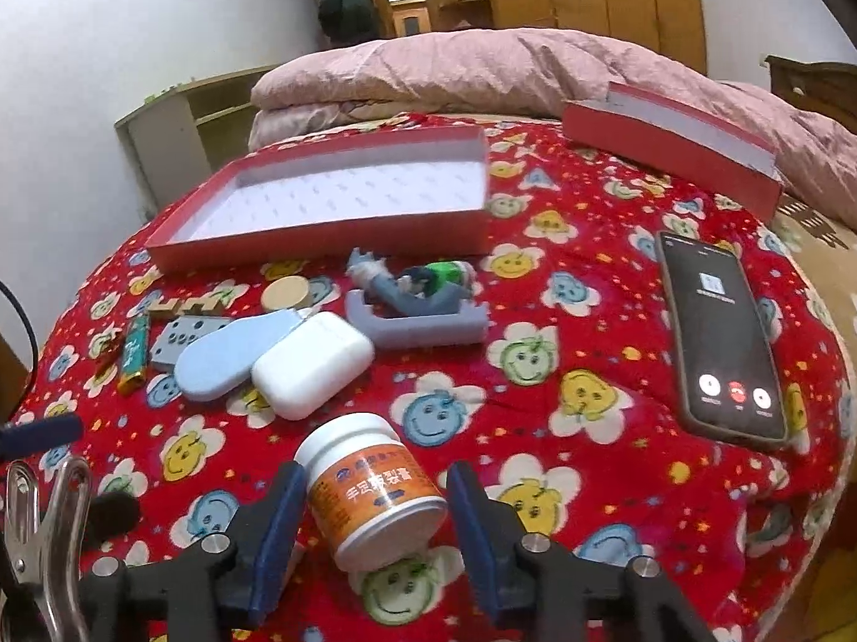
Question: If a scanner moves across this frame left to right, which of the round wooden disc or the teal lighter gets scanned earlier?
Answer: The teal lighter

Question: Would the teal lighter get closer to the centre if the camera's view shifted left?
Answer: Yes

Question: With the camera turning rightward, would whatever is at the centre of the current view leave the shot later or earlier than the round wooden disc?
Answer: Later

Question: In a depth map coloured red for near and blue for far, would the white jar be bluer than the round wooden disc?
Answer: No

